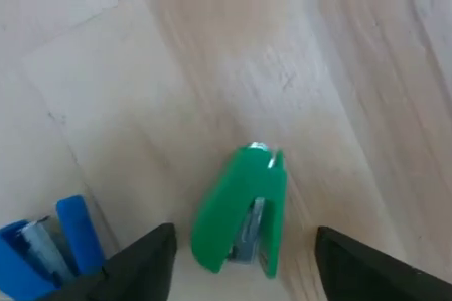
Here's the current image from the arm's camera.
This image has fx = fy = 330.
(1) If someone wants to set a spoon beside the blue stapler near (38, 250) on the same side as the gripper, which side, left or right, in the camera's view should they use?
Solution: right
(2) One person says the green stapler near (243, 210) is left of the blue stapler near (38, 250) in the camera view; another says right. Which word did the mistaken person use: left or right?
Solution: left
